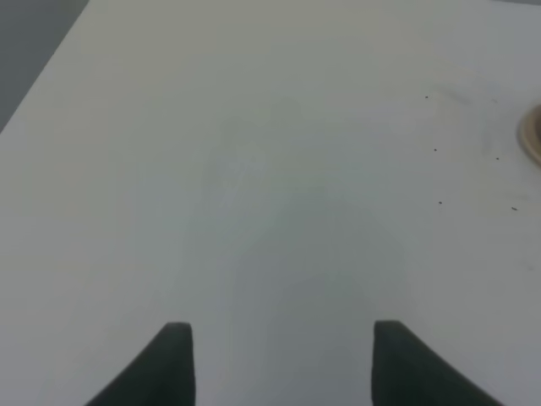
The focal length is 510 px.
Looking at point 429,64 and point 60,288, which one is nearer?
point 60,288

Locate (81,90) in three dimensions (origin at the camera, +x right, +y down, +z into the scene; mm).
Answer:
(-186, -108, 514)

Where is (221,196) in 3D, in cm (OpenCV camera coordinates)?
(-3.9, -0.3, 42.5)

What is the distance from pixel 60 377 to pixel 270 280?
0.154m

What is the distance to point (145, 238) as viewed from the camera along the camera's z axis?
0.402 meters

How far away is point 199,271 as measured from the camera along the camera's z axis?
1.259ft

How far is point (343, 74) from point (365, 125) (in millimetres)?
78

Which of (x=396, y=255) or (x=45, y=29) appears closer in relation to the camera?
(x=396, y=255)

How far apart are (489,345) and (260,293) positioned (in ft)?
0.515

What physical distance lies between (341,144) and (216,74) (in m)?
0.156

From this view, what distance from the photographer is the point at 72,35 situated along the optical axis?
57.6 cm

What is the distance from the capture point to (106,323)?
361mm

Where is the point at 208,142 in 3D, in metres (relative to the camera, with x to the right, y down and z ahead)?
(-0.055, -0.052, 0.464)

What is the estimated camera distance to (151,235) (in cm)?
40.3

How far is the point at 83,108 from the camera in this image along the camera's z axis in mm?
496

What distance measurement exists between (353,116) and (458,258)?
0.550ft

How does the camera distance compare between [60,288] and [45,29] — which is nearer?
[60,288]

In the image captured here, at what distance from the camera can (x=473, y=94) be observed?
49.9cm

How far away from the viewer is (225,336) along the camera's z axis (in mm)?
353

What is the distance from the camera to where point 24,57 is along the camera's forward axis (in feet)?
1.774

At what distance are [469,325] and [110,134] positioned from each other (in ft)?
1.109
